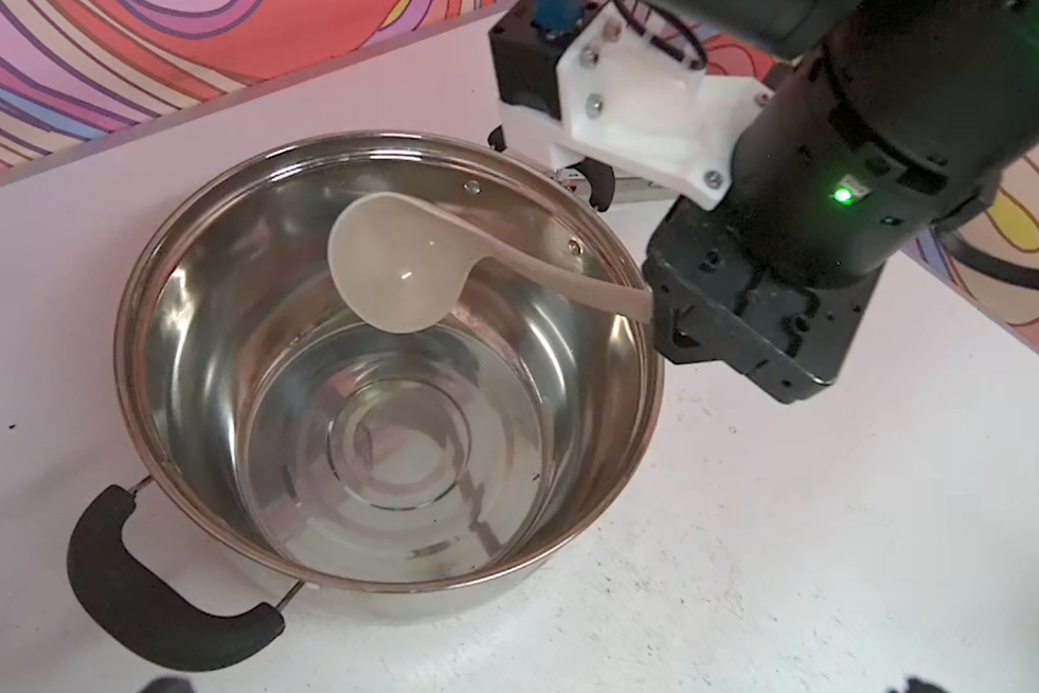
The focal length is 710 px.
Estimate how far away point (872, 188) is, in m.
0.181
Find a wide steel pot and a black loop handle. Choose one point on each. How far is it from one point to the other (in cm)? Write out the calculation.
Wide steel pot: pixel (388, 467), depth ≈ 43.0 cm
Black loop handle: pixel (191, 639), depth ≈ 24.9 cm
Offset across the image ≈ 3.6 cm
Depth offset = 43.0 - 24.9 = 18.1 cm
Total distance = √(offset across the image² + depth offset²) = √(3.6² + 18.1²) = 18.5 cm
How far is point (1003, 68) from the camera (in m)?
0.148
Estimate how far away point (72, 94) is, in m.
0.531
